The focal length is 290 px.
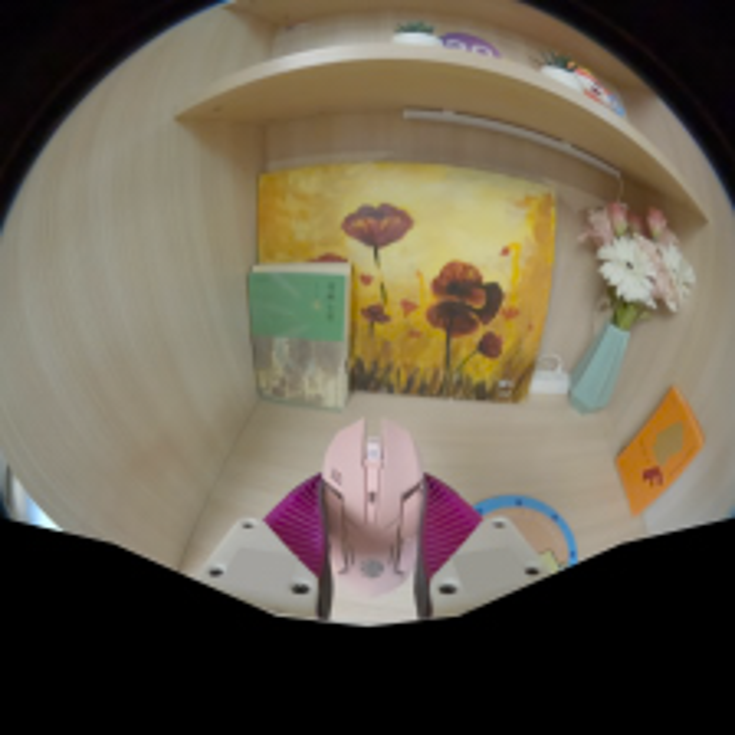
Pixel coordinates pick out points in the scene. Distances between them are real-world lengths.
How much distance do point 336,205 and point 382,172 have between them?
0.089 meters

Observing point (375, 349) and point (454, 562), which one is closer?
point (454, 562)

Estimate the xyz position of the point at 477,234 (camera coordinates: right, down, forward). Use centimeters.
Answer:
(16.5, -19.9, 37.9)

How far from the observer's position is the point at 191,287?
0.989 ft

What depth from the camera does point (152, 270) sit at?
0.228m

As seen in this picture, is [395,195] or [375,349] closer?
[395,195]

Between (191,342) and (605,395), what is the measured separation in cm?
70.0

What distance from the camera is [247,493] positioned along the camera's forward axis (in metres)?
0.363

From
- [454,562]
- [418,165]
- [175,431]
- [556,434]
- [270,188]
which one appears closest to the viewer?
[454,562]

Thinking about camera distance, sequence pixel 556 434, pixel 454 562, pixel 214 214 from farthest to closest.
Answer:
pixel 556 434, pixel 214 214, pixel 454 562

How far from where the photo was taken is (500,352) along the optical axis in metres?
0.454

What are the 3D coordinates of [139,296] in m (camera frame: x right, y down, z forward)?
(-0.235, -0.071, 0.216)

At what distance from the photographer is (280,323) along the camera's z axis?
0.449 m

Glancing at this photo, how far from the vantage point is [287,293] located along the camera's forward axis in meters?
0.427

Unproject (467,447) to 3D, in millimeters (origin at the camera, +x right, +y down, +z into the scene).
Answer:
(160, 130, 429)

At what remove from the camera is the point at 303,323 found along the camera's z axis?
44.3cm

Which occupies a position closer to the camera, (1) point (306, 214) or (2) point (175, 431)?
(2) point (175, 431)

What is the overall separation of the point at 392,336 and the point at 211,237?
1.056ft

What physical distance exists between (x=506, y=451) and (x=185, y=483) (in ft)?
1.593

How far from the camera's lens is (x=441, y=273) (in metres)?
0.417

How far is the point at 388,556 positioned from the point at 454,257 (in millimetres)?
402

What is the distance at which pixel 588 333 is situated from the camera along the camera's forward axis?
487 millimetres
